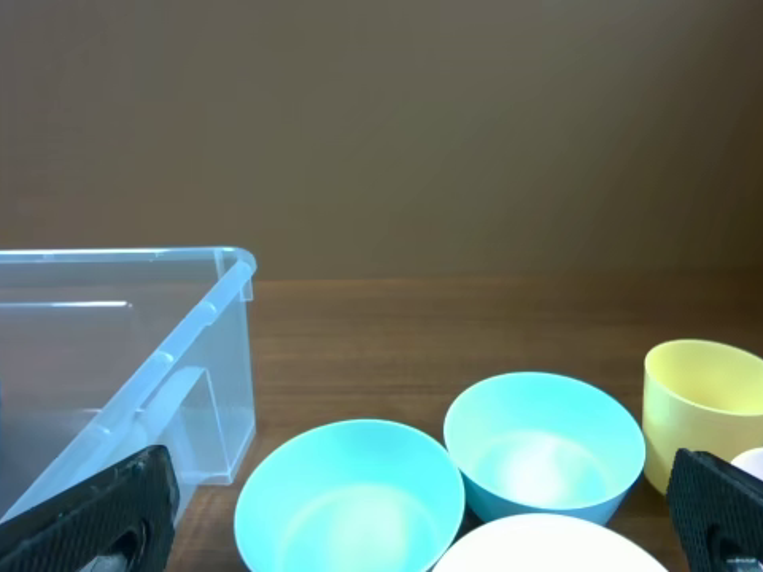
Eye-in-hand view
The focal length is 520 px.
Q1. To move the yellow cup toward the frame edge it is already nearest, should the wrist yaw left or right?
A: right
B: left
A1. B

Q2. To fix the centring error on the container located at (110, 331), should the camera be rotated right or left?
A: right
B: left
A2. B

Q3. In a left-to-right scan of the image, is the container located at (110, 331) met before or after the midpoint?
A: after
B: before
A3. B

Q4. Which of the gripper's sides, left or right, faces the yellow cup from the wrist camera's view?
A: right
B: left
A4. A

